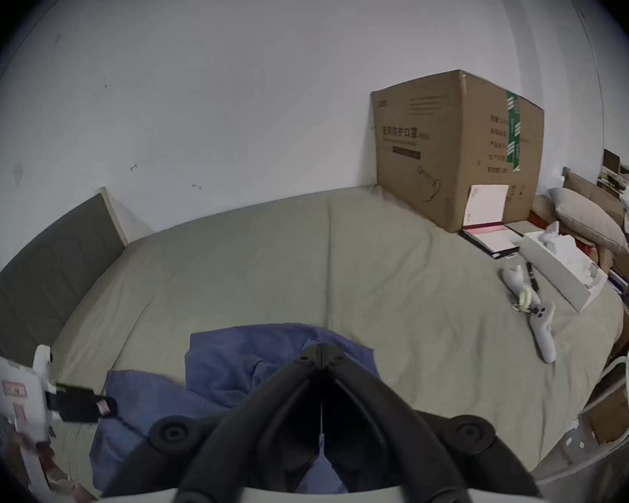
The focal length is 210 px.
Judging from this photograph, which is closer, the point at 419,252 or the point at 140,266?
the point at 419,252

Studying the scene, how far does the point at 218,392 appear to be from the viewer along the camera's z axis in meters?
0.25

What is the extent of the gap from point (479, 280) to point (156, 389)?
68.2 cm

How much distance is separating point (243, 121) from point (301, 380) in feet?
3.40

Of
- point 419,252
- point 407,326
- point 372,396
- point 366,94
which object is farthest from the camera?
point 366,94

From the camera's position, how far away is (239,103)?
2.531ft

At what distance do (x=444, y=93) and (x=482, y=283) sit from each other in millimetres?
526

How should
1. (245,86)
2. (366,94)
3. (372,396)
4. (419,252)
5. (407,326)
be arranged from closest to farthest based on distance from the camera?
(372,396), (407,326), (419,252), (245,86), (366,94)

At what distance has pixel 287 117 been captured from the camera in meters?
0.85

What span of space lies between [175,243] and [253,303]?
1.928ft

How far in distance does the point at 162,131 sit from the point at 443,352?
1282 mm

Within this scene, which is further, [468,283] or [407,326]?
[468,283]

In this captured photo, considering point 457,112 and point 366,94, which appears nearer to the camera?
point 457,112

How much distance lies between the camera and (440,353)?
0.27m

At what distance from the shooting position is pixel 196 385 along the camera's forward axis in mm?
264

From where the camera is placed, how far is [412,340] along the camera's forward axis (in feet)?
1.00

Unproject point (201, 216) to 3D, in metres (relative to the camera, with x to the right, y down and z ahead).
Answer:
(-0.592, -0.187, 1.012)

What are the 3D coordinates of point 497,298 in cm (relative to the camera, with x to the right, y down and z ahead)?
(38.5, 9.5, 33.3)

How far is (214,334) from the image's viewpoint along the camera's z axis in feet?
1.17

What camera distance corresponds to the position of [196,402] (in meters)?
0.23

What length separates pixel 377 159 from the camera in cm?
100.6

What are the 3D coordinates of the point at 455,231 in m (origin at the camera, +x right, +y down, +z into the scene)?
(0.447, -0.066, 0.580)

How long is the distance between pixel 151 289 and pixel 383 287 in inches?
25.42
